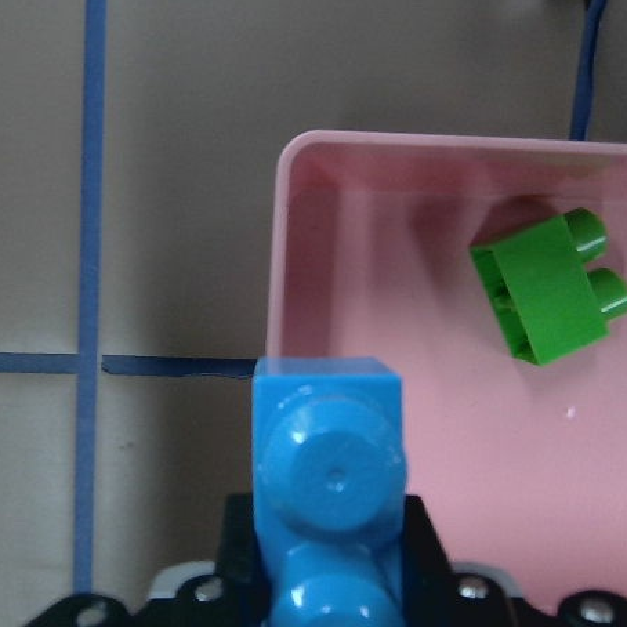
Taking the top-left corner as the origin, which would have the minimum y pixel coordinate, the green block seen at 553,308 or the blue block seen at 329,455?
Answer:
the green block
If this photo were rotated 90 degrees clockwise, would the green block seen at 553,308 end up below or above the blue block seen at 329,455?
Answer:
below
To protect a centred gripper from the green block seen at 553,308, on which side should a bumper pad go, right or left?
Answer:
right
